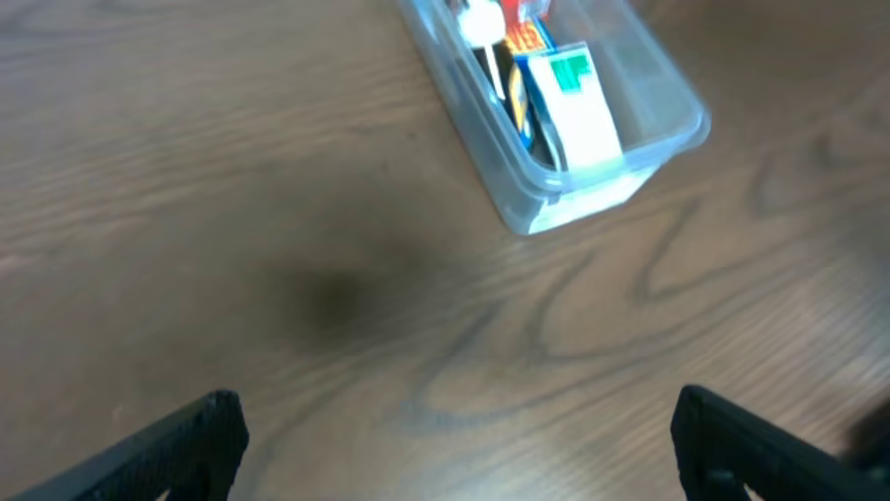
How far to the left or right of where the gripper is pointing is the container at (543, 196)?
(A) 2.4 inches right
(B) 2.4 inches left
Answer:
A
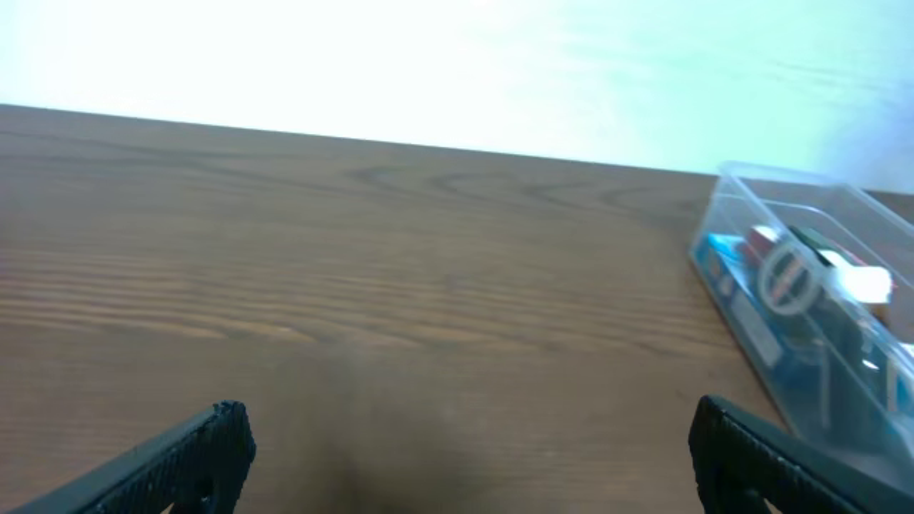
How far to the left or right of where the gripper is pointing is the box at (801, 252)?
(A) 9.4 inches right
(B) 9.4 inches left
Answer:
A
